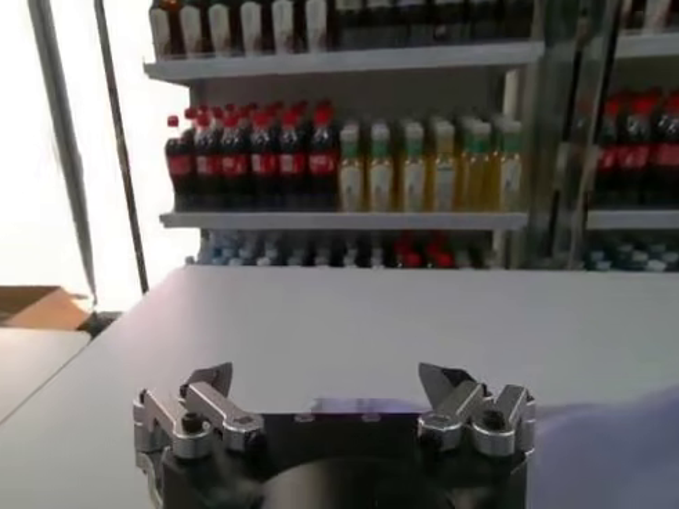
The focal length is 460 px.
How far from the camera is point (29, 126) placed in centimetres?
174.9

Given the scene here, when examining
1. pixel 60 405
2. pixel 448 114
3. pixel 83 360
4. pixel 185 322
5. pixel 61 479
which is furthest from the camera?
pixel 448 114

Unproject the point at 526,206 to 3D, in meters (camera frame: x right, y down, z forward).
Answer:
(0.421, -0.107, 1.076)

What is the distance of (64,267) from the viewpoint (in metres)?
1.958

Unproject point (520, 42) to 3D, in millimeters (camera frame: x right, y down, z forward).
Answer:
(377, -444, 994)

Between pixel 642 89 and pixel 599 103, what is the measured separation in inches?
21.33

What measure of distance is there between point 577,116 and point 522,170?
0.180 metres

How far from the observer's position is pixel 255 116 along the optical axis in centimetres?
108.6

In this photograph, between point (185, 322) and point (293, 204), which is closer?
point (185, 322)

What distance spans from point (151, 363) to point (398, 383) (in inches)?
8.61

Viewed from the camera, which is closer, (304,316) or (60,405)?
(60,405)

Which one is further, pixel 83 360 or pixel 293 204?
pixel 293 204

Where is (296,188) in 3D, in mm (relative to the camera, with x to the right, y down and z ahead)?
(-107, -159, 1110)

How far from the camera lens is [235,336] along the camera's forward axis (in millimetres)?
440

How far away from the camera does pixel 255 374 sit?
15.10 inches

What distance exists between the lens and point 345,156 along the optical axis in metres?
1.081

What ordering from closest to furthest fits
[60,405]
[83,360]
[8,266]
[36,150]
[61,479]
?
[61,479]
[60,405]
[83,360]
[36,150]
[8,266]

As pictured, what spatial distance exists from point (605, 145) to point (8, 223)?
87.21 inches

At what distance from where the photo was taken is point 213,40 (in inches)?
40.83

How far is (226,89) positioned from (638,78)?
3.772ft

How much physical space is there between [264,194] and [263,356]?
0.759m

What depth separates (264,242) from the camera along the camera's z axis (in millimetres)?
1306

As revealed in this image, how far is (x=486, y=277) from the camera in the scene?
1.837 feet
